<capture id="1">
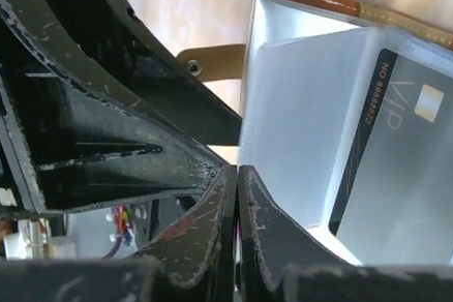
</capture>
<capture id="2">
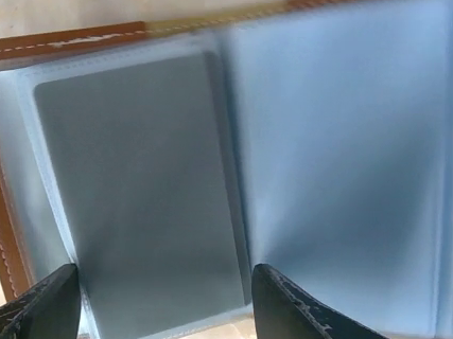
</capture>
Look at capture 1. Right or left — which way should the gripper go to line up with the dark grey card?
Right.
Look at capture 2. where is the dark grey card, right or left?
Left.
